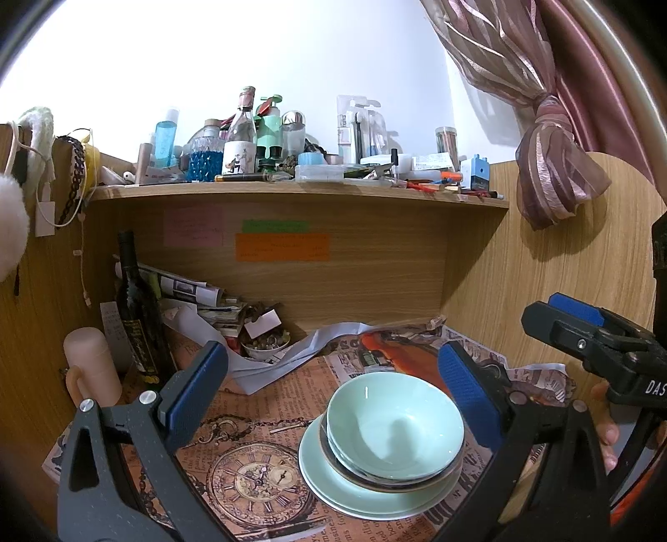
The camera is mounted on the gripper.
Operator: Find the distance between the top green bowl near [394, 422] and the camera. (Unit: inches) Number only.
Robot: 10.1
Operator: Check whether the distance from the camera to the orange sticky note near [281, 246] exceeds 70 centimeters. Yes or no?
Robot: no
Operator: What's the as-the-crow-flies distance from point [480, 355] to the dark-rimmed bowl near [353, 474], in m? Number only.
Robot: 0.444
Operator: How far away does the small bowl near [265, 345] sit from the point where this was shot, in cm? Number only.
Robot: 48.7
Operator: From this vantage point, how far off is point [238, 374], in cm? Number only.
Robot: 42.0
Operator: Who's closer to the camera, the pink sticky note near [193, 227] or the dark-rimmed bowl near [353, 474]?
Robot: dark-rimmed bowl
